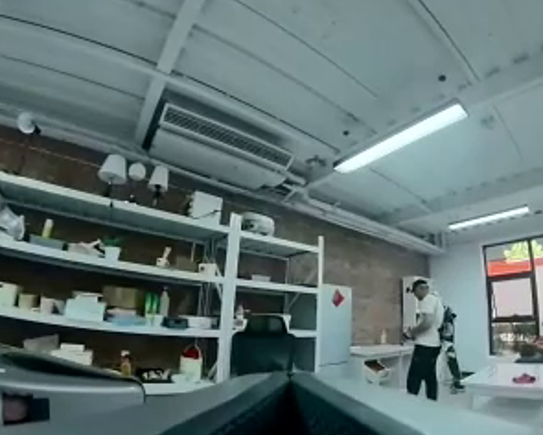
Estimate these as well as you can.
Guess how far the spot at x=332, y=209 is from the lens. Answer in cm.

I'd say 339.5cm.

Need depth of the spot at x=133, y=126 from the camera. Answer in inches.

Roughly 104.0in from the viewpoint.

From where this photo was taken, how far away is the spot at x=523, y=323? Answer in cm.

It's roughly 345.3cm from the lens.

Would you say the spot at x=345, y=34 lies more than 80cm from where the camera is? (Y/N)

Y

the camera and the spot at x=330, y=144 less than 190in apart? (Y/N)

Y

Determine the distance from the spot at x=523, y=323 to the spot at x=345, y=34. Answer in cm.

About 516.7cm.

